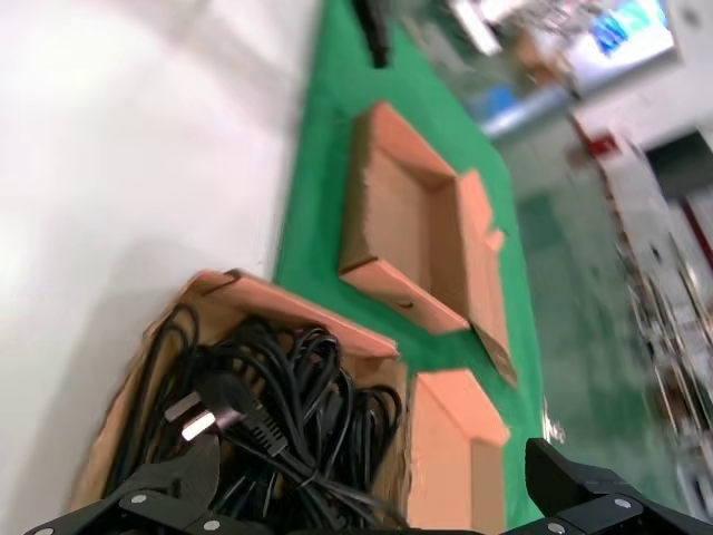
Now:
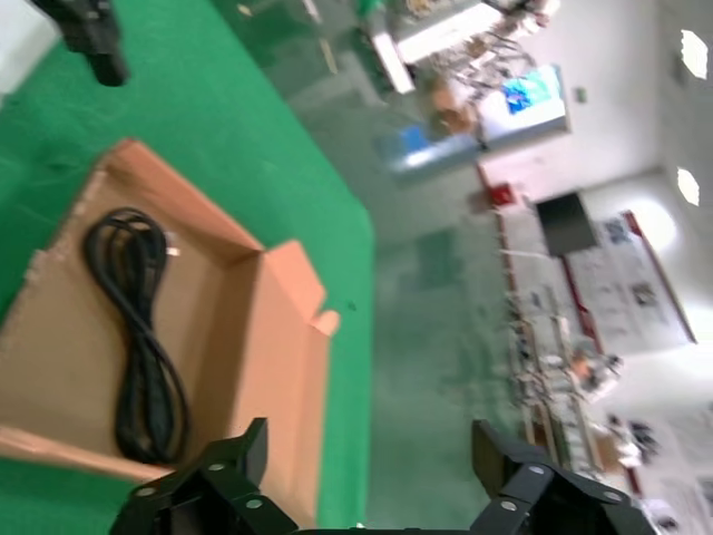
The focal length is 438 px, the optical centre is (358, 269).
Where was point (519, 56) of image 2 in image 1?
out of view
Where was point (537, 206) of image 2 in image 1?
[647, 153]
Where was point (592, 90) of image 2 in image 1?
[705, 12]
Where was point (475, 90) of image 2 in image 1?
[563, 38]
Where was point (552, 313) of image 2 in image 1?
[676, 266]
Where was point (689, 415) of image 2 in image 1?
out of view
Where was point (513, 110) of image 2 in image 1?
[608, 52]
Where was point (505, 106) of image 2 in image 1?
[598, 49]
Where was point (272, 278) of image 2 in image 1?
[464, 198]
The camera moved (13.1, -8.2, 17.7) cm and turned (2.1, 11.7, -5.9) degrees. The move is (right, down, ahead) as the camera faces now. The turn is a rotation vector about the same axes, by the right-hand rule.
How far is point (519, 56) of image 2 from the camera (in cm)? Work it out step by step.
Same point in image 1: out of view, so can't triangulate
Depth by eye ≈ 506.9 cm
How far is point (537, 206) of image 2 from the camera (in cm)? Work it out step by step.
Same point in image 1: (647, 153)
Lens distortion: small
With the camera's turn undone = (647, 153) rotated by (-2.1, -11.7, 5.9) degrees = (539, 204)
Parallax in x = 539 - 537 = 2 px, too small to triangulate
Depth by eye ≈ 609.5 cm
